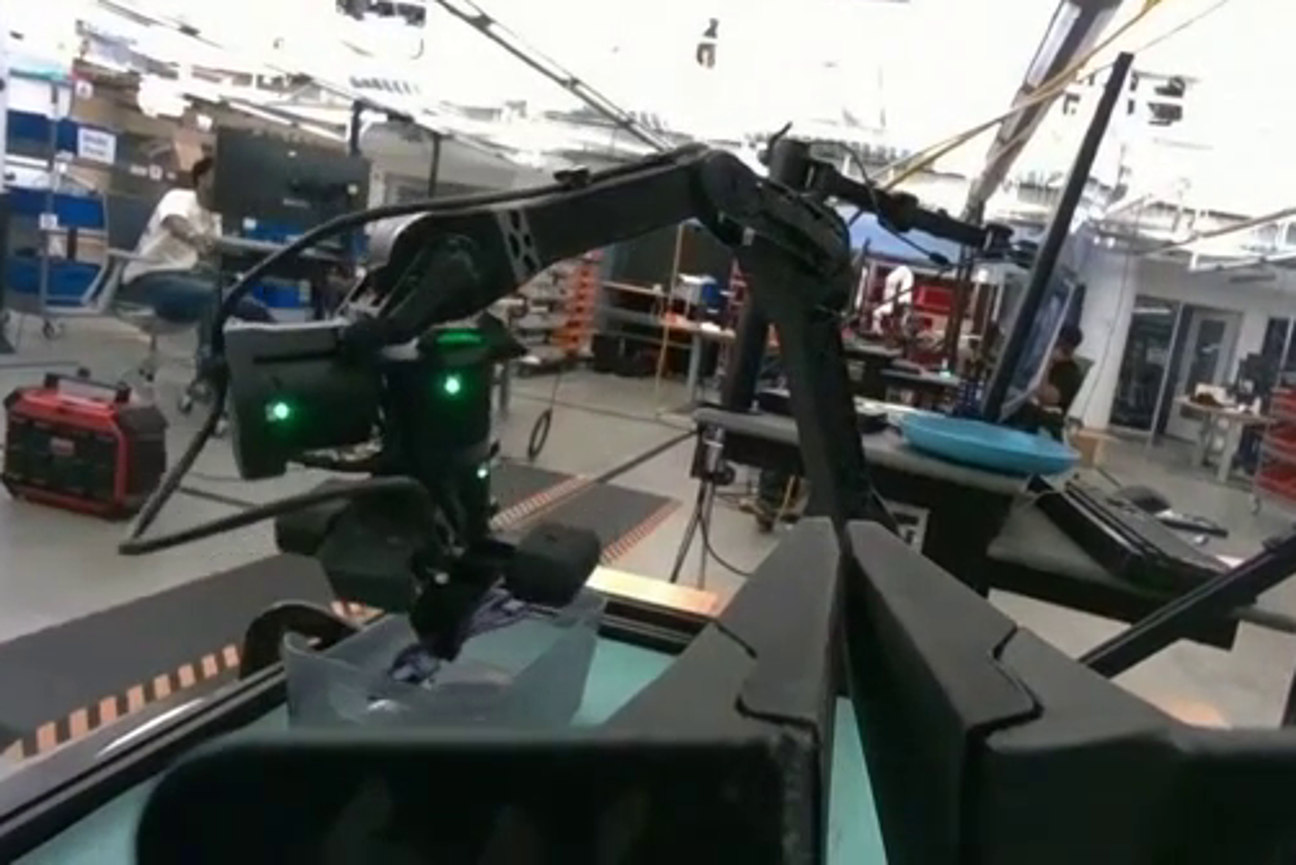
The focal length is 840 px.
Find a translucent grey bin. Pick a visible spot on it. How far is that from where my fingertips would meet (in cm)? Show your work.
Where the fingertips would meet: pixel (843, 556), depth: about 11.0 cm
Translucent grey bin: pixel (515, 680), depth: about 54.1 cm
Ahead = object depth - fingertip depth = 54.1 - 11.0 = 43.1 cm
Right of the fingertips: about -17.3 cm
Down from the fingertips: about 15.7 cm
Straight-line distance = sqrt(ahead^2 + right^2 + down^2) = sqrt(43.1^2 + (-17.3)^2 + 15.7^2) = 49.0 cm
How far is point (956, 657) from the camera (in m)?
0.07
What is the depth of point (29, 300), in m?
5.10
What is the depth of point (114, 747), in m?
0.50
